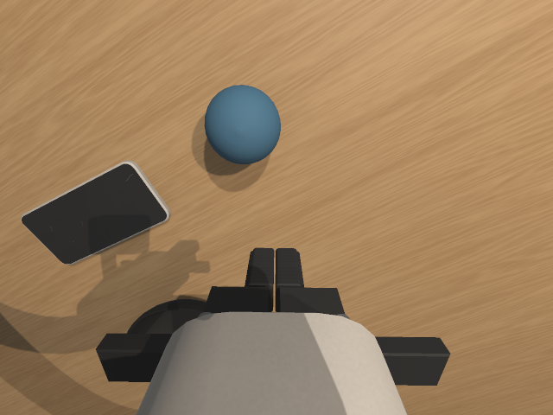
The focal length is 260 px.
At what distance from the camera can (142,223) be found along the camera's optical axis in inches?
11.56

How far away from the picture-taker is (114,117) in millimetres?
254

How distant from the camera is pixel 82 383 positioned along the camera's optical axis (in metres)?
0.42

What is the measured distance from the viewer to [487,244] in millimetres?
321

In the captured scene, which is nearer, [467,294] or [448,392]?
[467,294]

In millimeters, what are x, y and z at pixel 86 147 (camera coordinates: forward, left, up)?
(265, 197, 62)

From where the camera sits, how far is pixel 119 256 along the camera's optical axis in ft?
1.05

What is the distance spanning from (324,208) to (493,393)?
0.49m

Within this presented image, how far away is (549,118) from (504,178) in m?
0.07

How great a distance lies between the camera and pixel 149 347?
0.07 metres

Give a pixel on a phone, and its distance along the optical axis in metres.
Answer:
(98, 213), 0.288 metres

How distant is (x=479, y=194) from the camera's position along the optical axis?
292 mm

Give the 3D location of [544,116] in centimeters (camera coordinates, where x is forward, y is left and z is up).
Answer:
(25.8, -27.1, 9.2)

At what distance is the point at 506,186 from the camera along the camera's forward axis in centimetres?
28.9

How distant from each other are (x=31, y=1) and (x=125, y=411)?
598mm

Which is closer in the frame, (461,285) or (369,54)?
(369,54)

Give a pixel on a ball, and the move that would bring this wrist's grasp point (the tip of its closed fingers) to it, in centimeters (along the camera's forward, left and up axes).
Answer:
(242,124), offset (7.6, 2.5, 8.8)

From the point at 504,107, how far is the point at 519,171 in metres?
0.08

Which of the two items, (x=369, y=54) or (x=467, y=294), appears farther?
(x=467, y=294)
